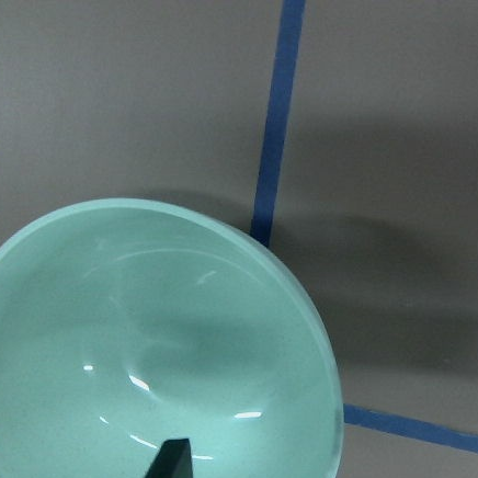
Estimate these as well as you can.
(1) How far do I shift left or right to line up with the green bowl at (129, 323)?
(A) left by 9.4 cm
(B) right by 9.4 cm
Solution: (A)
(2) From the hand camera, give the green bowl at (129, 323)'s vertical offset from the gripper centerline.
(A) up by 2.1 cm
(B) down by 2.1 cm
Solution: (A)
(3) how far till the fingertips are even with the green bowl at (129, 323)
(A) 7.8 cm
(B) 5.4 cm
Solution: (A)
